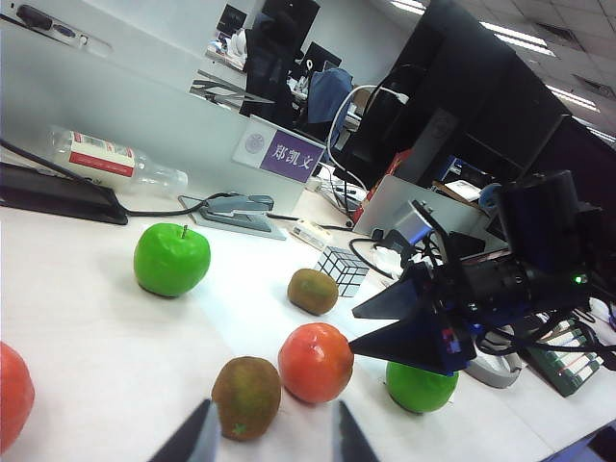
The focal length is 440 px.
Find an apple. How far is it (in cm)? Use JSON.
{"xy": [171, 254], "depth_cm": 45.4}
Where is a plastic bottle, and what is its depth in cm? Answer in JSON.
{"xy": [118, 167], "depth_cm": 61.5}
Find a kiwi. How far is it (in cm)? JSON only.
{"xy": [246, 387], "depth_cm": 35.5}
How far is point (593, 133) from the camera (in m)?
1.196
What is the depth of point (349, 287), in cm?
70.4
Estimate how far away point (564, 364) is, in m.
0.808
